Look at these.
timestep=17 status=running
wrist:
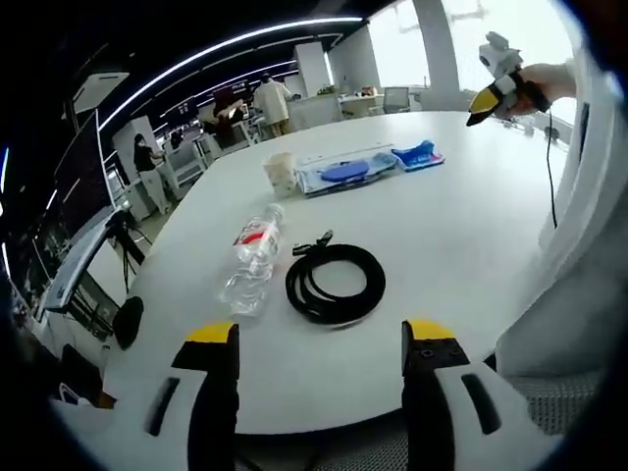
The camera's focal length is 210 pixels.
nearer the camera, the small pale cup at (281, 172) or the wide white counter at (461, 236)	The wide white counter.
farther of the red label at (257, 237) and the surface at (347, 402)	The red label at (257, 237).
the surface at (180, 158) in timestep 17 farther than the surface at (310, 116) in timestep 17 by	0.725 m.
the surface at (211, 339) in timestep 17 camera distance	0.083 m.
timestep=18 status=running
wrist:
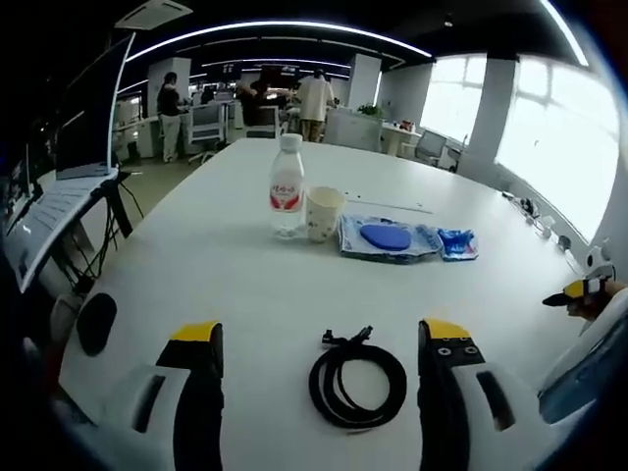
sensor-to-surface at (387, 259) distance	0.351 m.
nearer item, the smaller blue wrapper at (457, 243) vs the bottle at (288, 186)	The bottle.
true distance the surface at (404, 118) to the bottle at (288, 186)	5.395 m.
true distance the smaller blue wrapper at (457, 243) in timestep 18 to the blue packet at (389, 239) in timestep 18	0.191 m.
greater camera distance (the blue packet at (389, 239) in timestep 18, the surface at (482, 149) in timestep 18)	The surface at (482, 149) in timestep 18.
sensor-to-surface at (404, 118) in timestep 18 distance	4.352 m.
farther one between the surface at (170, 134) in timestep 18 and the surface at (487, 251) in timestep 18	The surface at (170, 134) in timestep 18.
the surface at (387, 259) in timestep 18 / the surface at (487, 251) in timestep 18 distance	0.343 m.
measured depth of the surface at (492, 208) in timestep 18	0.734 m.
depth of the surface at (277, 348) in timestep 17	0.180 m.
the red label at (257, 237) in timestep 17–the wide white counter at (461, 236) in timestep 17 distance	0.269 m.
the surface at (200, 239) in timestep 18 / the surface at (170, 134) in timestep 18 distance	3.443 m.
